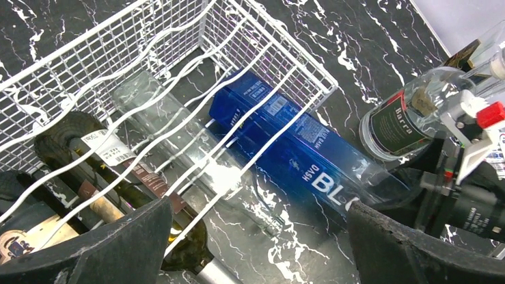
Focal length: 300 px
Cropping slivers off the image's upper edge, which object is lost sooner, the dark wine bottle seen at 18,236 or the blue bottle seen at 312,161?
the blue bottle
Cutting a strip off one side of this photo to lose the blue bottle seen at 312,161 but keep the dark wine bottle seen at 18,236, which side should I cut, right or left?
right
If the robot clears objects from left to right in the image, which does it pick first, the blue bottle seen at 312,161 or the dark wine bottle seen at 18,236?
the dark wine bottle
